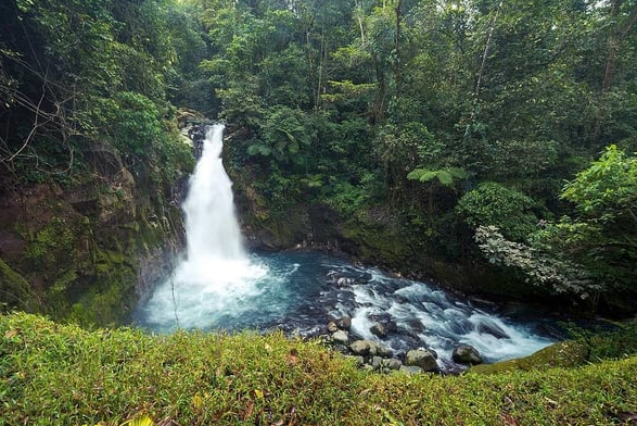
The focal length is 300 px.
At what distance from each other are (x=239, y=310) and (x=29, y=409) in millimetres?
6565

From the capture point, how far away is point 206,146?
1350 cm

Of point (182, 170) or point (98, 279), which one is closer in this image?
point (98, 279)

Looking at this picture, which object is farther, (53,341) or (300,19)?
(300,19)

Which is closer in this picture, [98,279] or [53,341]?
[53,341]

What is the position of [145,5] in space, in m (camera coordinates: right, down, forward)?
(-4.26, -5.09, 7.33)

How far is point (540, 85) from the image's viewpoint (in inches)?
346

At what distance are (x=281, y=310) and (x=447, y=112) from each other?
8639mm

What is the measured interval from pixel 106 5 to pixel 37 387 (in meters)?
7.95

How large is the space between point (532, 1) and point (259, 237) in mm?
12680

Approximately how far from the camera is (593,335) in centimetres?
498

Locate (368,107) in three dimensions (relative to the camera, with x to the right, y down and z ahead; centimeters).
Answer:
(231, -488, 1368)

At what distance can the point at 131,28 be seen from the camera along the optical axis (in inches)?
281

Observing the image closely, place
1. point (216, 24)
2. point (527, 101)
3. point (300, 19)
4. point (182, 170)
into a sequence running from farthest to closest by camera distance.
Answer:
1. point (216, 24)
2. point (300, 19)
3. point (182, 170)
4. point (527, 101)

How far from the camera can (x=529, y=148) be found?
8441mm

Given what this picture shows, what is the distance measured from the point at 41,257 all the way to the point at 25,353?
12.5ft

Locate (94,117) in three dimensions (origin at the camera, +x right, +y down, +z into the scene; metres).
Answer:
(-4.50, -1.91, 5.97)

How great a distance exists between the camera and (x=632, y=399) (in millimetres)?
2279

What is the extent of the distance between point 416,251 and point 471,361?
4.44m

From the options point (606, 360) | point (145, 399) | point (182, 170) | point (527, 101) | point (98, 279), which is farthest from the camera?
point (182, 170)

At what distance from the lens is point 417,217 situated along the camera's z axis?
33.6ft

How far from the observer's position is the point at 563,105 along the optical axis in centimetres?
951

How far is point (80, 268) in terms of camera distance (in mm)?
5531
